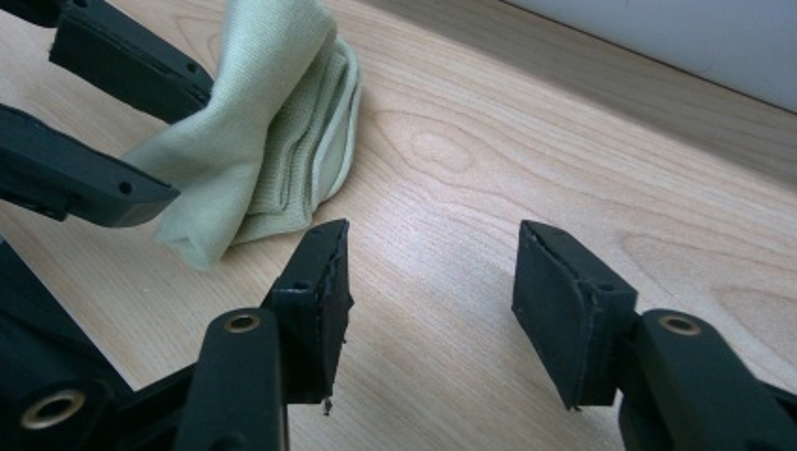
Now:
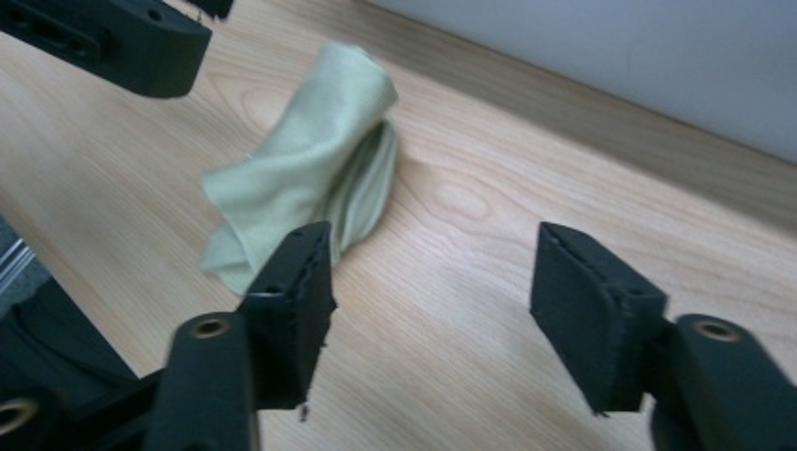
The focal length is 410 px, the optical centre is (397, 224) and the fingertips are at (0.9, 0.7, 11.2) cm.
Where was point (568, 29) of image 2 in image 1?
out of view
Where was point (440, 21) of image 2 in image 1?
out of view
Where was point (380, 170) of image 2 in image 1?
[345, 117]
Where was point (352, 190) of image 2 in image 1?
[317, 142]
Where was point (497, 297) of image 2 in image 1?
[477, 253]
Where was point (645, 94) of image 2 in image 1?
[643, 37]
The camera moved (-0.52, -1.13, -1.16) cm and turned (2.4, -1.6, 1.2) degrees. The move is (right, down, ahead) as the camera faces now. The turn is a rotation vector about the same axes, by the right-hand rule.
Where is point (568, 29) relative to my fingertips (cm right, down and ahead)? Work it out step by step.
Same point in image 1: out of view, so can't triangulate
Estimated depth ≈ 14.2 cm
Right of the camera ≈ 6.0 cm
Down from the camera ≈ -6.9 cm
From the fingertips = (right, down, depth) - fingertips = (6.0, -6.9, 14.2) - (0.9, 0.7, 11.2) = (5.1, -7.6, 3.0) cm
If I closed now, would that point be between the fingertips? no
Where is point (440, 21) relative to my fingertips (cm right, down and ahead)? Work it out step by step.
Same point in image 1: out of view, so can't triangulate
Estimated depth ≈ 18.6 cm
Right of the camera = (x - centre x) × depth / focal length = (440 - 397) × 18.6 / 410 = 2.0 cm
Down from the camera = (y - centre y) × depth / focal length = (21 - 224) × 18.6 / 410 = -9.2 cm
From the fingertips = (right, down, depth) - fingertips = (2.0, -9.2, 18.6) - (0.9, 0.7, 11.2) = (1.1, -9.9, 7.4) cm
If I closed now, would that point be between the fingertips? no
